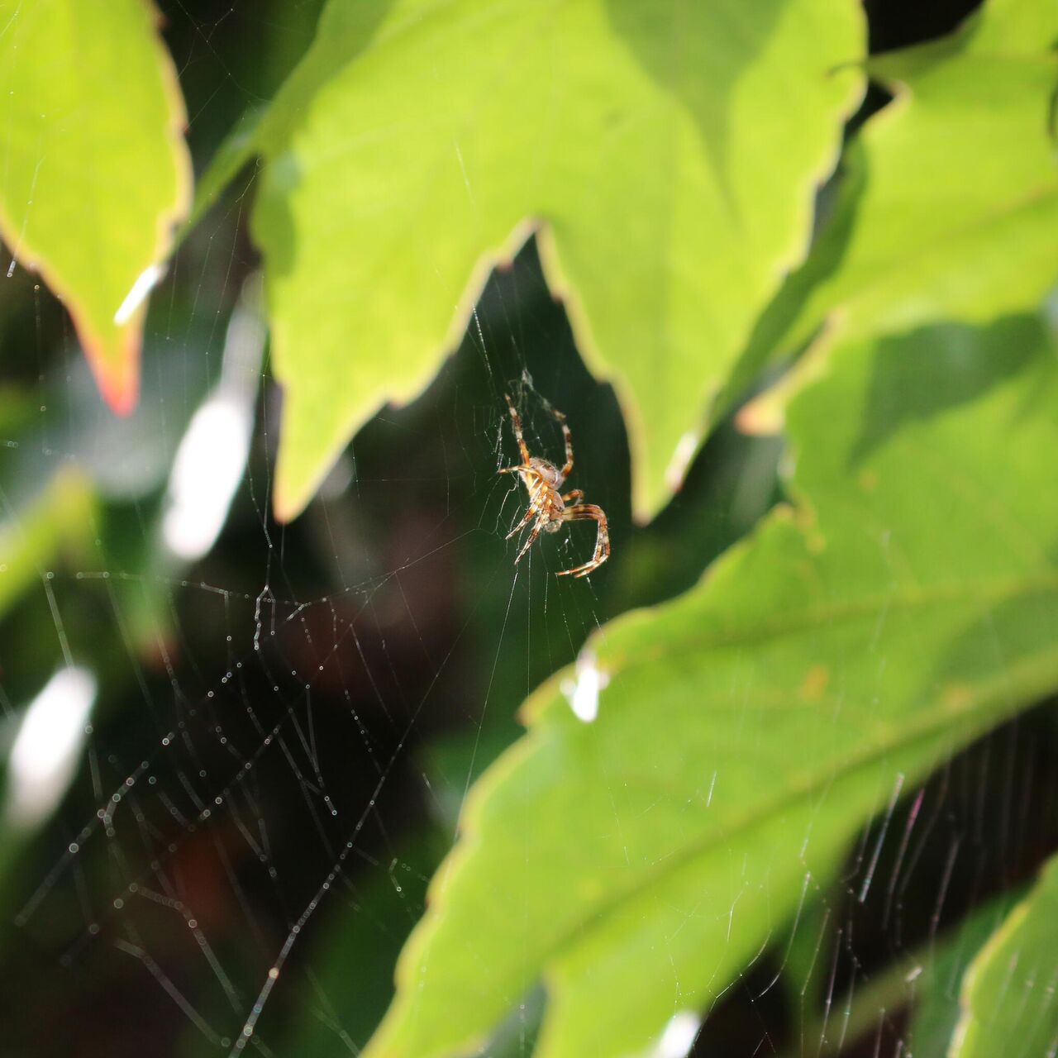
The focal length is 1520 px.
Query: distance from camera to the spider?
[a] 0.224 metres
[b] 0.147 metres
[c] 0.097 metres
Result: [b]
Query: Roughly how long would you say the spider is?
Result: 0.019 metres
